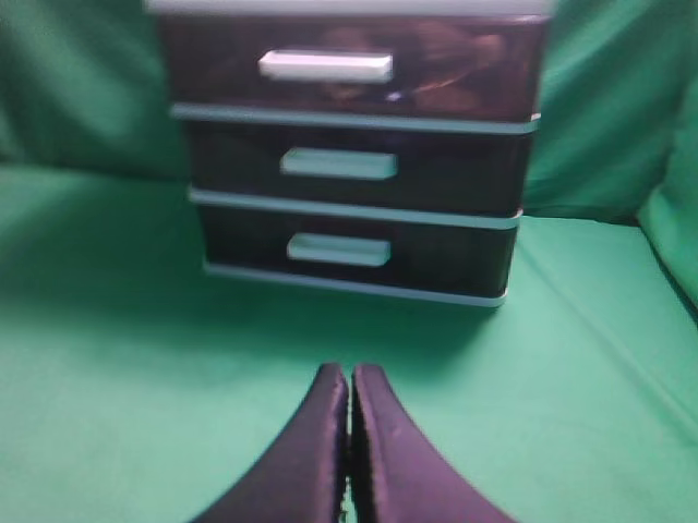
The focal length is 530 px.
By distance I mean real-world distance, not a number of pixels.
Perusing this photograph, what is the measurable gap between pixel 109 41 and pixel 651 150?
71.6cm

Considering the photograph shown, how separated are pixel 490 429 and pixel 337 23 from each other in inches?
13.72

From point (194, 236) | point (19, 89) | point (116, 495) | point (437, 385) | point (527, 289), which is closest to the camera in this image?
point (116, 495)

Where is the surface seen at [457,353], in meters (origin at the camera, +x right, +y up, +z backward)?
(0.098, -0.103, -0.495)

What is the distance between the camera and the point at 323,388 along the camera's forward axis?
0.101 m

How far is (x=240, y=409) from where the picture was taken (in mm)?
443

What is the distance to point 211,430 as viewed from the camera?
42.5 centimetres

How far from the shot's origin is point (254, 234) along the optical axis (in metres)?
0.573

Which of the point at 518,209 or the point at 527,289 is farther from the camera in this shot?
the point at 527,289

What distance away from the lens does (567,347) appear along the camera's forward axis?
49.8 centimetres

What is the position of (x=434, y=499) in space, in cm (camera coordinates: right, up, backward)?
(1.1, -3.3, -6.8)

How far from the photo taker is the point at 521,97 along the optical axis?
0.439 metres

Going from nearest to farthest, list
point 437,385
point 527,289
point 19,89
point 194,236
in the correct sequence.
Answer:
1. point 437,385
2. point 527,289
3. point 194,236
4. point 19,89

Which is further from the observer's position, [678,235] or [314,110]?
[678,235]

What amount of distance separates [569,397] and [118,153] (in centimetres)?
71.5

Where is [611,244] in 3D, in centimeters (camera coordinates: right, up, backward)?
(31.0, -0.3, -64.3)

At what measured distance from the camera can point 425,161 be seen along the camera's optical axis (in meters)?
0.486

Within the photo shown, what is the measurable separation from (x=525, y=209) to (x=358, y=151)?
318 mm

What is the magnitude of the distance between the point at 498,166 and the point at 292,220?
211 mm

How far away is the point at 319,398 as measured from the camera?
0.097m

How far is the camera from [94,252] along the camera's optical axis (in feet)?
2.153

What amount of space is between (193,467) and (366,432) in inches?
14.08
